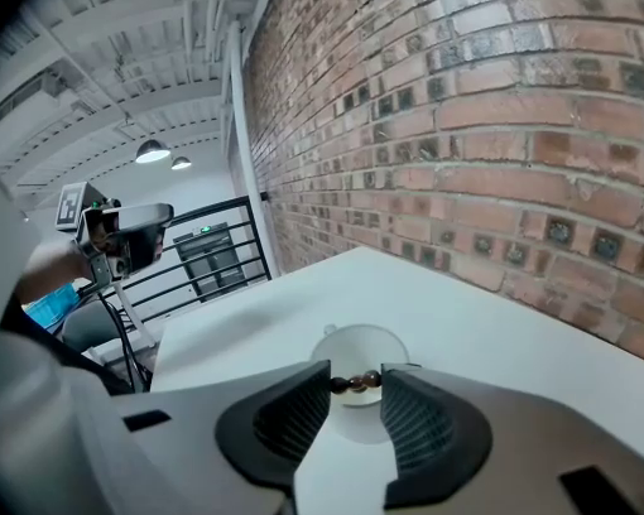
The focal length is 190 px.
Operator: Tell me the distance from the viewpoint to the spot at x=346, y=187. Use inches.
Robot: 24.6 inches.
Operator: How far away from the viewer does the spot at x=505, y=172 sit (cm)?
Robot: 20.8 centimeters.
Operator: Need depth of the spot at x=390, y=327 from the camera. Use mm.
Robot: 275 millimeters.
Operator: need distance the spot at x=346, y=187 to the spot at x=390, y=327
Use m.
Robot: 0.494 meters.
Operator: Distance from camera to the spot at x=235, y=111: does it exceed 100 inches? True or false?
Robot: False.
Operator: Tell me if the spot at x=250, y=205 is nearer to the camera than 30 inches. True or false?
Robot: False.
